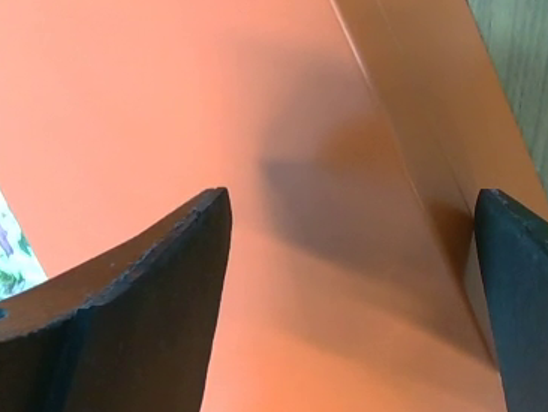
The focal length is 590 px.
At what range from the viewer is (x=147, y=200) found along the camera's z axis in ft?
0.649

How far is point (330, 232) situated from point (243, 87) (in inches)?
1.84

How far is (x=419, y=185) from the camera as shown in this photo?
134mm

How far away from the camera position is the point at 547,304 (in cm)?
9.1

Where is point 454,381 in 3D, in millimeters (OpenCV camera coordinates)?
(50, 48, 150)

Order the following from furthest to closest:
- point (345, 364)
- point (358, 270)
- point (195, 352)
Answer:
1. point (345, 364)
2. point (358, 270)
3. point (195, 352)

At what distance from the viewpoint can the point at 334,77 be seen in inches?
5.24

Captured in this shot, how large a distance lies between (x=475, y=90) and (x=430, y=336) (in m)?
0.077

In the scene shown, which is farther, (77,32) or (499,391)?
(77,32)

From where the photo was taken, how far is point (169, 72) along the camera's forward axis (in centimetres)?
16.8

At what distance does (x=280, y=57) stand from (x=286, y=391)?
4.83 inches

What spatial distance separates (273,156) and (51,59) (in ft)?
0.320

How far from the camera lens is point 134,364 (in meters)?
0.095

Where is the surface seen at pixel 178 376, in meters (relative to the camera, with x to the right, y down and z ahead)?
(-0.019, 0.034, 0.118)

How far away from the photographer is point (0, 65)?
0.224 metres

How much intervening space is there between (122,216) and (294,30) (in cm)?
10.8

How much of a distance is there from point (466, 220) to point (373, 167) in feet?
0.096

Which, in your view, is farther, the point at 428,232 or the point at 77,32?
the point at 77,32

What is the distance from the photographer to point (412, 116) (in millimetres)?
136

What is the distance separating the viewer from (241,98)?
15.4cm

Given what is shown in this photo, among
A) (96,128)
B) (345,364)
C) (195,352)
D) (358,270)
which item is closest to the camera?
(195,352)

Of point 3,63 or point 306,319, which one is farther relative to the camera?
point 3,63

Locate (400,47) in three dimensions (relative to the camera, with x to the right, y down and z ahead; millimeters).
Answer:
(33, -42, 140)
